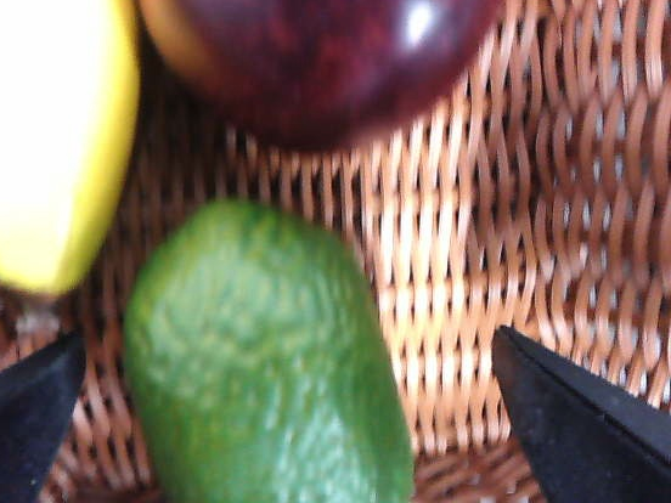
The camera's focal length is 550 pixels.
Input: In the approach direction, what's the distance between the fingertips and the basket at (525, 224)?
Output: About 3.7 cm along the axis.
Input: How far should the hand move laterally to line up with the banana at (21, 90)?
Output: Roughly 4.9 cm left.
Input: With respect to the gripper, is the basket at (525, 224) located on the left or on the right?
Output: Right, I think.
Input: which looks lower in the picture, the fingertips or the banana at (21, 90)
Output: The fingertips are lower in the picture.
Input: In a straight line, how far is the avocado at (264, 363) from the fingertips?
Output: 2.7 cm from the fingertips.
